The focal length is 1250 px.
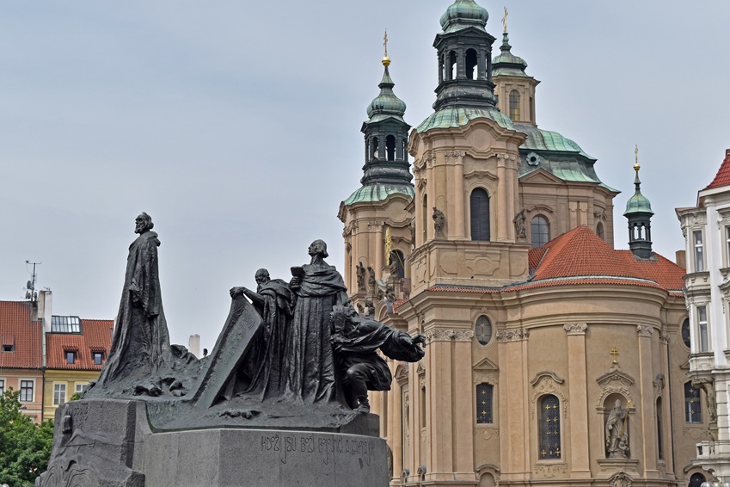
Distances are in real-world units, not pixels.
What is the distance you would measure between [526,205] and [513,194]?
8.73 meters

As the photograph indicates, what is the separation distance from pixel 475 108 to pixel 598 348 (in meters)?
13.5

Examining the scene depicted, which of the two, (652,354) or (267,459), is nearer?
(267,459)

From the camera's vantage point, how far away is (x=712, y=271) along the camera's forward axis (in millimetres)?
41410

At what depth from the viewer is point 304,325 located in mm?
16123

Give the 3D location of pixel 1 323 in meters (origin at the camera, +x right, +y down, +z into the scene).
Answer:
(-20.03, 4.38, 68.91)

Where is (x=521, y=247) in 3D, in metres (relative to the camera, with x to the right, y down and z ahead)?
(7.45, 0.18, 59.40)

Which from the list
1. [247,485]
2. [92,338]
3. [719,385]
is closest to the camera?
[247,485]

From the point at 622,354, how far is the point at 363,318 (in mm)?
42018

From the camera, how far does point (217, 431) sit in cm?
1417

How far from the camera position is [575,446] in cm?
5514

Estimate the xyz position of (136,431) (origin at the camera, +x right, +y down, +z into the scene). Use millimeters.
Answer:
(-2758, 2265, 15090)

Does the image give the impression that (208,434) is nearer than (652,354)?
Yes

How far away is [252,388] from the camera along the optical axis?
15.7 meters

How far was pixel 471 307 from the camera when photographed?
5809 cm

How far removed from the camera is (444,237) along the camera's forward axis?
58947 mm

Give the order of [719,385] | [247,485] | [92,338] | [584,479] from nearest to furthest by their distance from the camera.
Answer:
1. [247,485]
2. [719,385]
3. [584,479]
4. [92,338]

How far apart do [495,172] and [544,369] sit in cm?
983

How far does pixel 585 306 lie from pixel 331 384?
137ft

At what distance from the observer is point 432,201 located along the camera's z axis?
59999 millimetres

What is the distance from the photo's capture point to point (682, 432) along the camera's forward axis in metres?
61.5

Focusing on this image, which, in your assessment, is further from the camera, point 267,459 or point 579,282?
point 579,282

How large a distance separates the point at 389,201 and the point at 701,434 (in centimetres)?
2416
